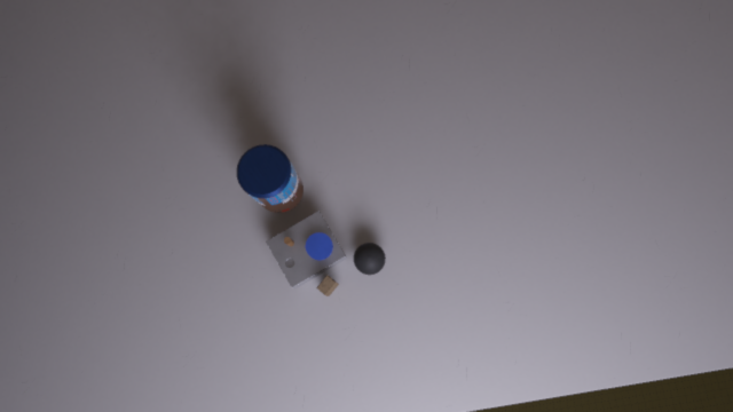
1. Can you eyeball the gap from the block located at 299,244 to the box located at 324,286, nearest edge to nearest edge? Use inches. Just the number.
0.4
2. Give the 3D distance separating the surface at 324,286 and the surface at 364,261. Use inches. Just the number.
2.4
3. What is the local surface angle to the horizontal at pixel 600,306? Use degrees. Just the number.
0
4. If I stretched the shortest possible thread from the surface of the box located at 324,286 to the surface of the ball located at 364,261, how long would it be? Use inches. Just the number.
1.2
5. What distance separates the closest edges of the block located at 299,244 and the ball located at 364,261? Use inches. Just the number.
0.4
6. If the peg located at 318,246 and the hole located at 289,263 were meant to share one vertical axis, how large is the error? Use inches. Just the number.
1.7
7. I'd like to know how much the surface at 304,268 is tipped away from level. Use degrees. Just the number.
0
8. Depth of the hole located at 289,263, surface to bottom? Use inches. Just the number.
0.2
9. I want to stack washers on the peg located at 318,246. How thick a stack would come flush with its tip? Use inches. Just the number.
0.3
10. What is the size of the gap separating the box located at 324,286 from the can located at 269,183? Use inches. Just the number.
4.2
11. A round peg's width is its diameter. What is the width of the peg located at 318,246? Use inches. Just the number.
1.4
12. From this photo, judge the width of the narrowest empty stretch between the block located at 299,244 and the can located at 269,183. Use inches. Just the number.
1.0
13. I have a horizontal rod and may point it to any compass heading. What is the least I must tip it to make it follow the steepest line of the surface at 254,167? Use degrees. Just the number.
0
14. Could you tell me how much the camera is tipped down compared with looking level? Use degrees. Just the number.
80
